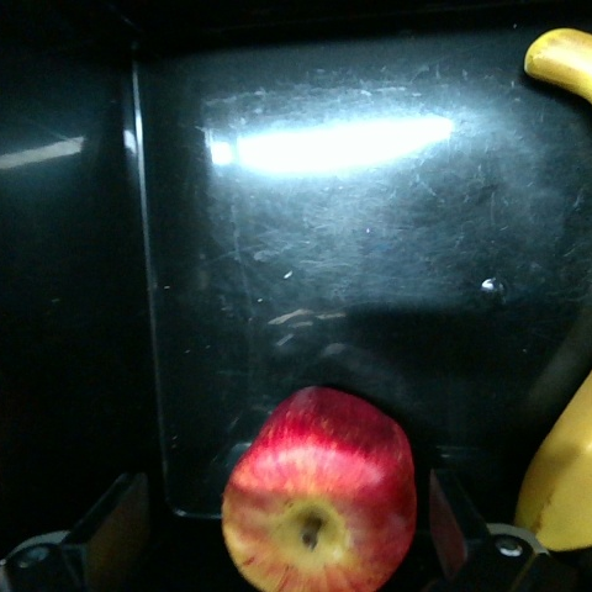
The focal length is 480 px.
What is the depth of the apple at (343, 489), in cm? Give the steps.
Physical span ≈ 6.3 cm
Edges: (226, 489), (415, 489)
Apparent span = 415 - 226 = 189 px
Distance from the camera = focal length × physical span / apparent span = 480 × 6.3 / 189 = 16.0 cm
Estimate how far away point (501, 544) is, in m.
0.105
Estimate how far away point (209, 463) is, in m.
0.221
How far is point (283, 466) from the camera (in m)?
0.152
